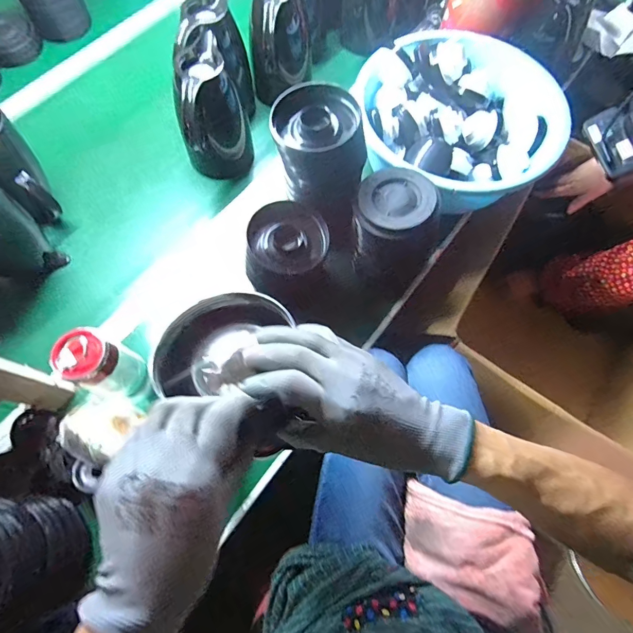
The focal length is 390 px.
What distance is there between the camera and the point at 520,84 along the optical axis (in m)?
0.707

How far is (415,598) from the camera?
0.445 m

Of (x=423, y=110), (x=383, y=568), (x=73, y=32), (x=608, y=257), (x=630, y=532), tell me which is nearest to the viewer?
(x=630, y=532)

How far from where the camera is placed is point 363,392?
288 millimetres

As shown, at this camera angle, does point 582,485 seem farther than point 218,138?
No

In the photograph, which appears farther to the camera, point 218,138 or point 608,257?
point 608,257

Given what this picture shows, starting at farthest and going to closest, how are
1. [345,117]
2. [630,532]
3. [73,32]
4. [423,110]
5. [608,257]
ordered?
[73,32] → [608,257] → [423,110] → [345,117] → [630,532]

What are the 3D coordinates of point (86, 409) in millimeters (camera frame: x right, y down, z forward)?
(-343, 140, 581)

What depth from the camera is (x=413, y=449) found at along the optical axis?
0.982ft

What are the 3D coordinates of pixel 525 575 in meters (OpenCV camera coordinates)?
(0.238, 0.294, 0.442)

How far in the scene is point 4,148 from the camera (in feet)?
2.066

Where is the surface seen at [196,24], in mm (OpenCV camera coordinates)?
(-200, -485, 647)

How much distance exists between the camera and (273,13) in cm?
68.4

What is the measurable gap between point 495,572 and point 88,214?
33.85 inches

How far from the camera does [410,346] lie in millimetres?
836

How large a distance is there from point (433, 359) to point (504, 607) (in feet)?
0.990

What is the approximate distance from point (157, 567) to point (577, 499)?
1.022 feet

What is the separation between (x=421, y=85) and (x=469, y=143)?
143 mm

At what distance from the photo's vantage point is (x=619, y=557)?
316 millimetres

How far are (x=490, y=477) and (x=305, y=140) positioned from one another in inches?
18.43

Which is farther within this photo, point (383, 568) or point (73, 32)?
point (73, 32)

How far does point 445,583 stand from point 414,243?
51.2cm

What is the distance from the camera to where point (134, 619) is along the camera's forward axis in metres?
0.220
